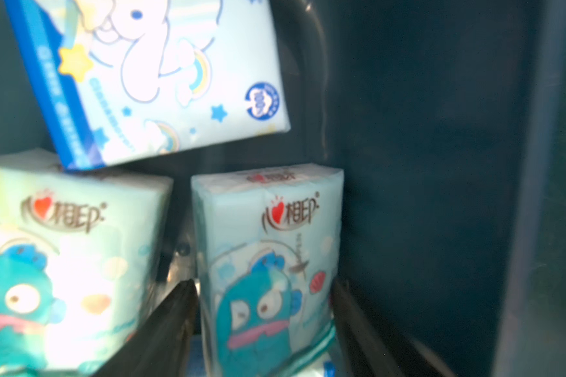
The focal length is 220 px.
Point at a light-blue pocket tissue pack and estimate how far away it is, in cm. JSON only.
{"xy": [152, 66], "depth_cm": 6.2}
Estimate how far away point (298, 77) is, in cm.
9.3
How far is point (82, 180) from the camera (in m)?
0.061
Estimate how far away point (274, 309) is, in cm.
7.3
